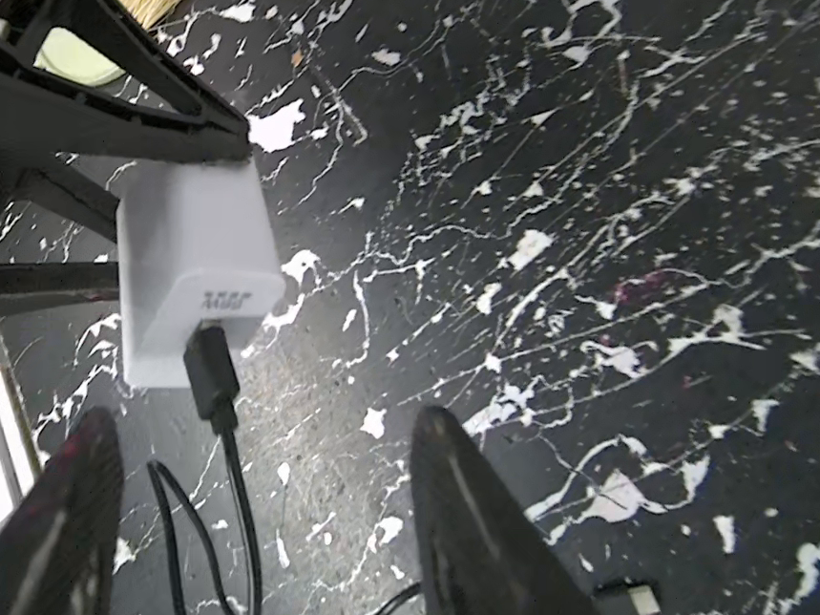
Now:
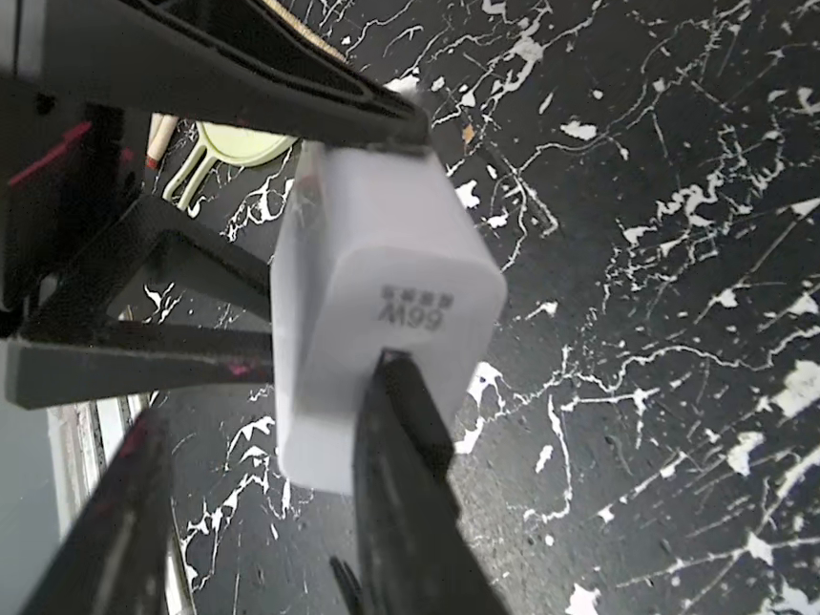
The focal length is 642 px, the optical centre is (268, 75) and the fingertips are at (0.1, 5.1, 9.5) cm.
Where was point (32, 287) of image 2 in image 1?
out of view
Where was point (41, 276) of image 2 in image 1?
out of view
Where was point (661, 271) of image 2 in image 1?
[440, 170]
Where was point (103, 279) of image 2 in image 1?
out of view
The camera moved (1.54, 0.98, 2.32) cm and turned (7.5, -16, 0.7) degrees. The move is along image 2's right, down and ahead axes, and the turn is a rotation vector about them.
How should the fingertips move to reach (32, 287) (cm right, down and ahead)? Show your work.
In image 1: out of view, so can't triangulate
Depth ≈ 14.1 cm
Right of the camera ≈ -5.2 cm
Down from the camera ≈ 4.3 cm
From the fingertips = (right, down, depth) - fingertips = (-5.2, 4.3, 14.1) - (0.1, 5.1, 9.5) = (-5.3, -0.8, 4.6) cm
Is that point where the fingertips would close? no
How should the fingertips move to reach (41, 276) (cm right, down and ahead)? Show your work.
In image 1: out of view, so can't triangulate
Depth ≈ 14.3 cm
Right of the camera ≈ -5.0 cm
Down from the camera ≈ 4.2 cm
From the fingertips = (right, down, depth) - fingertips = (-5.0, 4.2, 14.3) - (0.1, 5.1, 9.5) = (-5.1, -0.9, 4.8) cm
Is that point where the fingertips would close? no
